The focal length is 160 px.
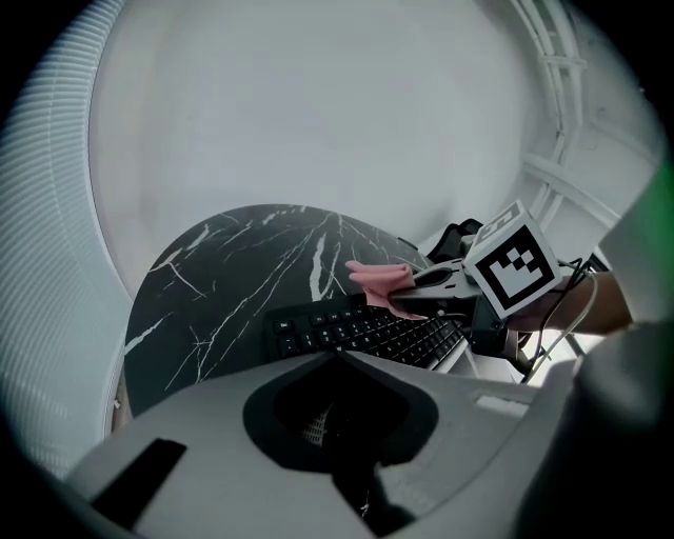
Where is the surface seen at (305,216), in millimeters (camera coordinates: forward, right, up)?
(462, -88, 163)

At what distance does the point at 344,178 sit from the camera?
2.458 feet

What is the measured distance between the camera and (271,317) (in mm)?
148

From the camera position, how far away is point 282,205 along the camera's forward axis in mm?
470

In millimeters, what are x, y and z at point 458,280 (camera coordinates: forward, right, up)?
(152, 138, -12)

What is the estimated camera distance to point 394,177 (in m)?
0.810

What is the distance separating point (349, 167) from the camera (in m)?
0.720

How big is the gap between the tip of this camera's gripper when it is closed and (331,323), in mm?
59

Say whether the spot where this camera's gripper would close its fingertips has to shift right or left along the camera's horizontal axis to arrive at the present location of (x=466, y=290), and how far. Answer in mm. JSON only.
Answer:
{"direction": "right", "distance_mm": 125}

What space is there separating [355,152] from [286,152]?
329 mm

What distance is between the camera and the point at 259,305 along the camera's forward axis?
0.576ft

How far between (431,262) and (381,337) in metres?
0.526

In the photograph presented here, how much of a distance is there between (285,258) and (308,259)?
4.1cm

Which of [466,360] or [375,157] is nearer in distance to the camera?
[466,360]

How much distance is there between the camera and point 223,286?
0.570 ft

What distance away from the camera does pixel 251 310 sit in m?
0.167

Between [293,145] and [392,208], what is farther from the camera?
[392,208]

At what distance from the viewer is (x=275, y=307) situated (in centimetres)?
18.2

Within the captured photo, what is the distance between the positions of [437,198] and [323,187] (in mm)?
839

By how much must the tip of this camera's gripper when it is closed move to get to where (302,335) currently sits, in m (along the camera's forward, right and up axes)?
(0.034, -0.039, -0.009)

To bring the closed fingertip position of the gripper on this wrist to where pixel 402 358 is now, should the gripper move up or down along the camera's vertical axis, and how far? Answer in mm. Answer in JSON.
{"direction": "down", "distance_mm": 50}

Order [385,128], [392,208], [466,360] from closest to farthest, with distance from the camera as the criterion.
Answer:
1. [466,360]
2. [385,128]
3. [392,208]

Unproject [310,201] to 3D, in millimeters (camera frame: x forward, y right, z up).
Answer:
(778, -129, 356)

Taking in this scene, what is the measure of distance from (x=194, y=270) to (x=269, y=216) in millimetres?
243

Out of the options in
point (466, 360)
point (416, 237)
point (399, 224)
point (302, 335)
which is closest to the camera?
point (302, 335)

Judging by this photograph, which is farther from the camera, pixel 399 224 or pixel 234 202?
pixel 399 224

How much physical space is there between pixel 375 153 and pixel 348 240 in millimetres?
617
